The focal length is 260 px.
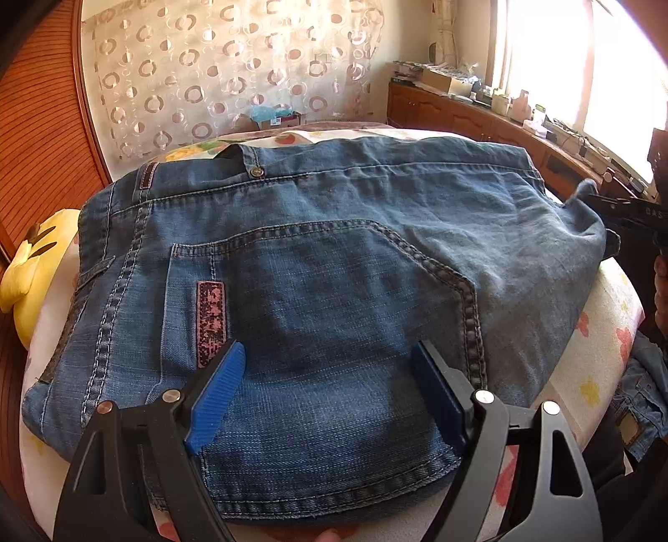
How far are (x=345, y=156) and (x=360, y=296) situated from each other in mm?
136

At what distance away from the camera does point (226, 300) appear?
12.6 centimetres

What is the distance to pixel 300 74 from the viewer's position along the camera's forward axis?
1.47 metres

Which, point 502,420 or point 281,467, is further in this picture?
point 281,467

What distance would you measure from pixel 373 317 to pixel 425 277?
0.04 meters

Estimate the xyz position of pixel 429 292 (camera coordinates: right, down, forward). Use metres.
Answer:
(0.054, 0.006, 0.128)

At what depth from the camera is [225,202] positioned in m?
0.16

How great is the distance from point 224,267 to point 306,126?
1395 millimetres

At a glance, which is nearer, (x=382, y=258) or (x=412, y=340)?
(x=412, y=340)

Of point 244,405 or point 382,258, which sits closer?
point 244,405

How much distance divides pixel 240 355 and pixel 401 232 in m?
0.12

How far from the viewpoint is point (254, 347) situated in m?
0.11

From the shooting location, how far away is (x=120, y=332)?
10.2 centimetres

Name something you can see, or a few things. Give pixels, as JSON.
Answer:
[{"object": "yellow plush toy", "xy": [25, 267]}]

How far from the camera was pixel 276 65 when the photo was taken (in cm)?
137.5

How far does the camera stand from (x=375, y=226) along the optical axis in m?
0.15

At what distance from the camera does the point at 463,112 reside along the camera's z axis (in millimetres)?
1178

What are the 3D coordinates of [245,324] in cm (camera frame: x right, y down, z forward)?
(-3.9, 2.1, 11.8)
